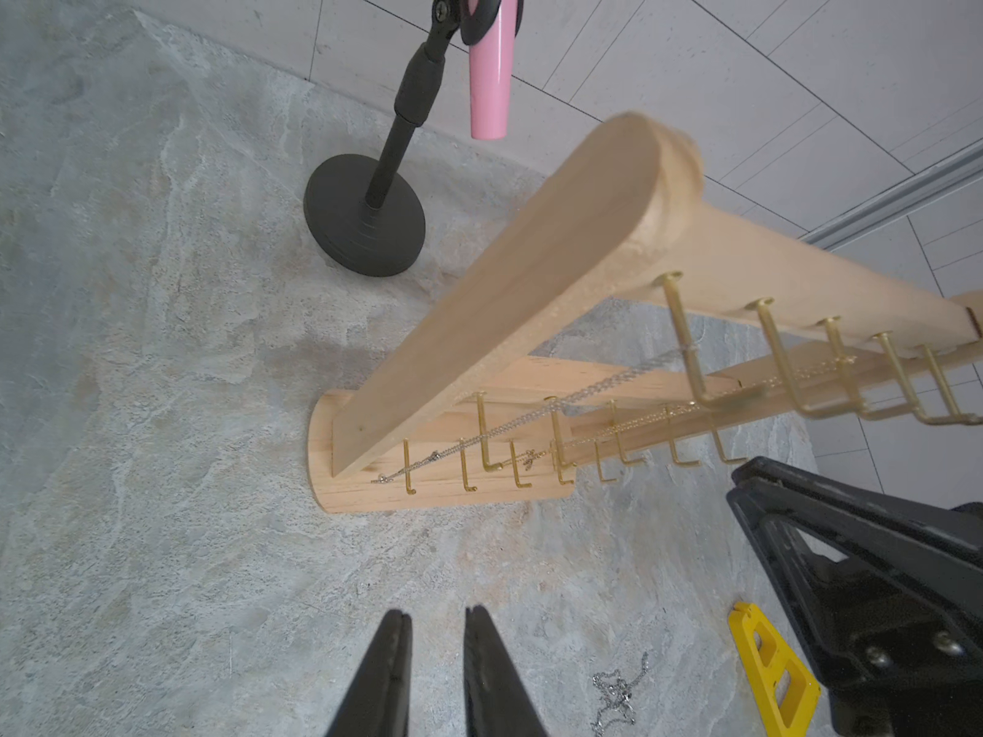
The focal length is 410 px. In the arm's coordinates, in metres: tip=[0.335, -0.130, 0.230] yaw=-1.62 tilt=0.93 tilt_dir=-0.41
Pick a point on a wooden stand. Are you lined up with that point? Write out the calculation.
Wooden stand: pixel (617, 231)
Going straight down, the gripper lands at: (298, 581)
Gap right in the image ≈ 0.010 m
Gap up in the image ≈ 0.065 m
Image right, in the arm's axes = (cos(yaw), sin(yaw)) = (cos(-1.62), sin(-1.62)) = (-0.049, -0.999)
Image up, in the arm's axes = (-sin(yaw), cos(yaw)) = (0.999, -0.049)
Move = gap right * image right + gap up * image up = 0.010 * (-0.049, -0.999) + 0.065 * (0.999, -0.049) = (0.064, -0.013) m
Goal = tip + move = (0.335, -0.130) + (0.064, -0.013) = (0.399, -0.143) m
Distance to move = sqrt(0.064^2 + (-0.013)^2) = 0.065 m
Lined up (within 0.02 m)? 0.065 >= 0.02, so no
